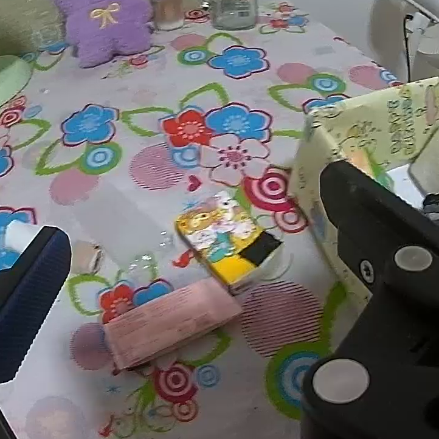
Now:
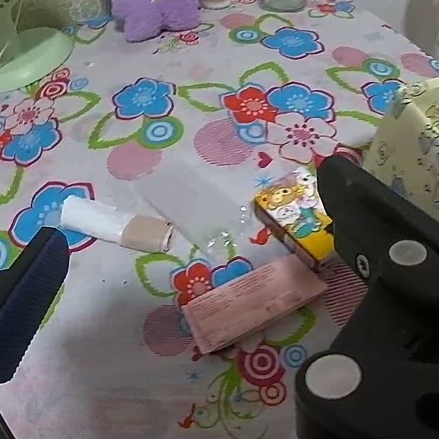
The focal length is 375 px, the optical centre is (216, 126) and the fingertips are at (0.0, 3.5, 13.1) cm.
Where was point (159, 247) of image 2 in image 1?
[86, 269]
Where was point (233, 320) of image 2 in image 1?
[148, 339]
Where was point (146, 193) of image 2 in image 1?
[81, 217]
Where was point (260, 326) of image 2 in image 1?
[173, 346]
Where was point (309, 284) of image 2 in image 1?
[223, 307]
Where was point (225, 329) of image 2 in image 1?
[139, 348]
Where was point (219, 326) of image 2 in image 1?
[134, 344]
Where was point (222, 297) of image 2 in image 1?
[140, 316]
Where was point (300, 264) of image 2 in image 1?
[217, 287]
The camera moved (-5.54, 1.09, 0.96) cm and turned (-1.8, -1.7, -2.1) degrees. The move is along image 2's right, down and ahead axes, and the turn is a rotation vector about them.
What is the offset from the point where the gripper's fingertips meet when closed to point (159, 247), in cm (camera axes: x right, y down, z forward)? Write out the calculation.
In image 1: (86, 269)
Lens distortion: too large to triangulate
Depth ≈ 26.3 cm
Right of the camera ≈ -4.2 cm
Down from the camera ≈ 8.9 cm
Offset = (right, down, depth) − fingertips = (-4.2, 8.9, 26.3) − (0.0, 3.5, 13.1) = (-4.2, 5.4, 13.2) cm
If I closed now, would that point be between the fingertips? no
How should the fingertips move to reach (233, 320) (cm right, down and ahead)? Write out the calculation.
In image 1: (148, 339)
Lens distortion: too large to triangulate
Depth ≈ 21.7 cm
Right of the camera ≈ 1.1 cm
Down from the camera ≈ 12.4 cm
Offset = (right, down, depth) − fingertips = (1.1, 12.4, 21.7) − (0.0, 3.5, 13.1) = (1.1, 8.9, 8.6) cm
If I closed now, would that point be between the fingertips? no
